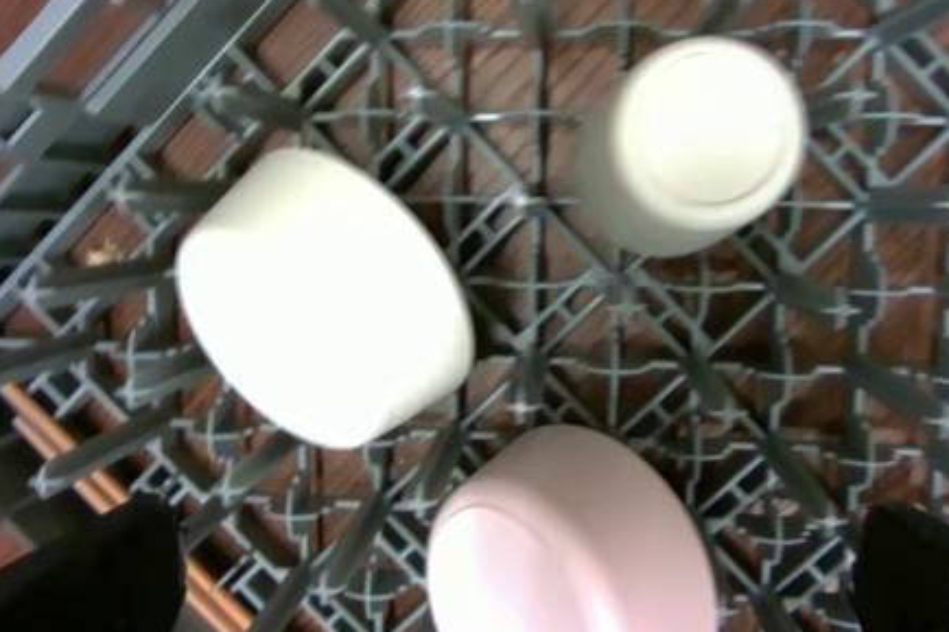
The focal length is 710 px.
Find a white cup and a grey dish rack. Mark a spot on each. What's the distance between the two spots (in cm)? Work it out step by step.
White cup: at (320, 291), depth ≈ 23.0 cm
Grey dish rack: at (888, 353), depth ≈ 33.5 cm
Gap across the image ≈ 24.2 cm
Depth gap = 33.5 − 23.0 = 10.5 cm
Straight-line distance = √(gap across the image² + depth gap²) = √(24.2² + 10.5²) = 26.4 cm
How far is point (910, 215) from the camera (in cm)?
27.9
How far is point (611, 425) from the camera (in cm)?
34.0
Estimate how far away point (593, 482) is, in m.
0.259
